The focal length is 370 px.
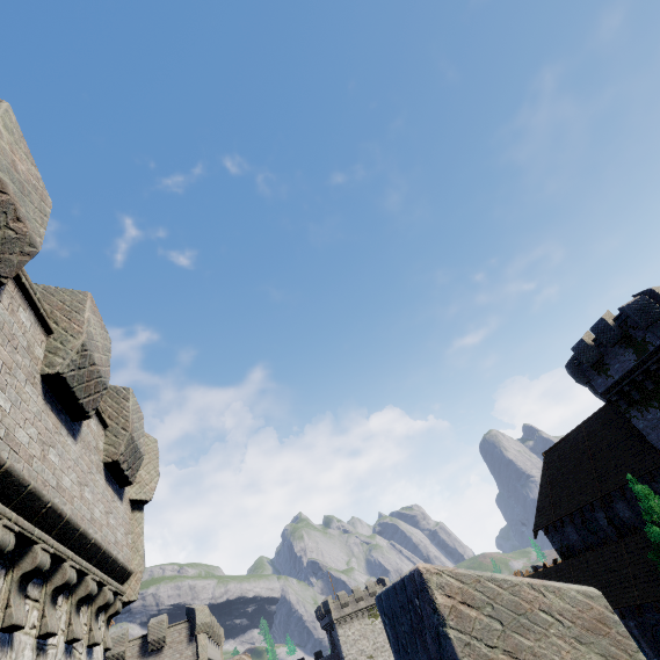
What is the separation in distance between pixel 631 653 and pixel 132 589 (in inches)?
360

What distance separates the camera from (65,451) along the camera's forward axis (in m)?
5.73

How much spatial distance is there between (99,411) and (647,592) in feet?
108

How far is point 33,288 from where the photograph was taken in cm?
552

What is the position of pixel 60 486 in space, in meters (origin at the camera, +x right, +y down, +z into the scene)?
(-4.00, 2.33, 5.38)

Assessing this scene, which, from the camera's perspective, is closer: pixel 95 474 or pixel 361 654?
pixel 95 474

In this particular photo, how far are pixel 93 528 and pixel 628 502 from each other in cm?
3429

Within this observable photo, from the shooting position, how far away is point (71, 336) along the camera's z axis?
5776 millimetres

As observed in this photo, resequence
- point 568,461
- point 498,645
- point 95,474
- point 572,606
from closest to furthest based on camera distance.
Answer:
1. point 498,645
2. point 572,606
3. point 95,474
4. point 568,461

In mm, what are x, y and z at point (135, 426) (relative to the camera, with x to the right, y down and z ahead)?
(-4479, 2219, 8374)

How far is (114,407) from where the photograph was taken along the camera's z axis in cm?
824

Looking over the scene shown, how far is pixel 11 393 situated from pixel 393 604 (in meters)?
4.86

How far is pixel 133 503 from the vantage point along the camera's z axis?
30.0 feet

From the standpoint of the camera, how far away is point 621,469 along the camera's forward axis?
2742 cm

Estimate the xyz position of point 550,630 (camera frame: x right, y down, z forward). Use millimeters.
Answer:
(1434, 1966, 2432)

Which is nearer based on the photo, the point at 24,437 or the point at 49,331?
the point at 24,437

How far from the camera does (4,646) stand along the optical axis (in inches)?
164

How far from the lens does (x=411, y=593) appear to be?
272cm

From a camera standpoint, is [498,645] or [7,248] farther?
[7,248]

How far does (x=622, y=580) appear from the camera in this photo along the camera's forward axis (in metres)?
25.5

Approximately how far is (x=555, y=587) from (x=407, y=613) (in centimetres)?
107

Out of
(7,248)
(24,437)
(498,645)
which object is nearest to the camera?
(498,645)

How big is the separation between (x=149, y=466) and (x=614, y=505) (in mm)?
33106
